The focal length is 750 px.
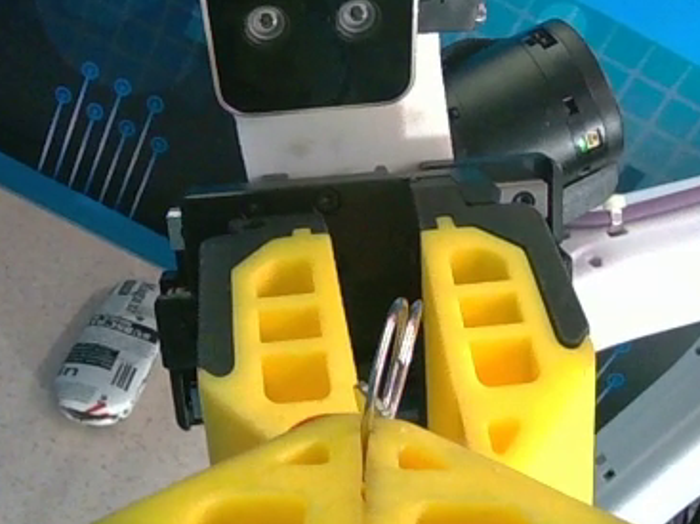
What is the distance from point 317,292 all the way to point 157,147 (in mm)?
659

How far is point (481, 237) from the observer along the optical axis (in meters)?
0.147

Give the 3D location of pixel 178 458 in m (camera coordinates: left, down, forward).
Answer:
(0.131, 0.149, 0.584)

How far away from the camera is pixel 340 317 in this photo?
0.432ft

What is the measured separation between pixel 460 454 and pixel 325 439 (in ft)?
0.050

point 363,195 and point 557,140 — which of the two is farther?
point 557,140

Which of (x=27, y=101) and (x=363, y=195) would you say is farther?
(x=27, y=101)

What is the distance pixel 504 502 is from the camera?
7.3 centimetres

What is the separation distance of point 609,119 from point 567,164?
2.0 cm

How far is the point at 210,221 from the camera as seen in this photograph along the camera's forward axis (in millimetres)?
164

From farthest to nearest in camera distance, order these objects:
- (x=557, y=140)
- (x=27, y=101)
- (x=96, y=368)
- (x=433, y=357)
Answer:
(x=27, y=101)
(x=96, y=368)
(x=557, y=140)
(x=433, y=357)

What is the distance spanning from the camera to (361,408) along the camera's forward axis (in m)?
0.118

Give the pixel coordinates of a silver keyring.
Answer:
(393,353)

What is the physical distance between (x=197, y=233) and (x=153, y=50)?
595 mm

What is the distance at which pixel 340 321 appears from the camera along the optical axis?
13.1 cm

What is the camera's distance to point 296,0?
146 mm

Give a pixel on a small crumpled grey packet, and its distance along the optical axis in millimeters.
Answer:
[107,353], 581 millimeters

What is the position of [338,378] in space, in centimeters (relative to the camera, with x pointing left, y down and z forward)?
(0.2, 1.8, 12.2)

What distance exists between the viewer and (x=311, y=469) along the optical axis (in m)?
0.078
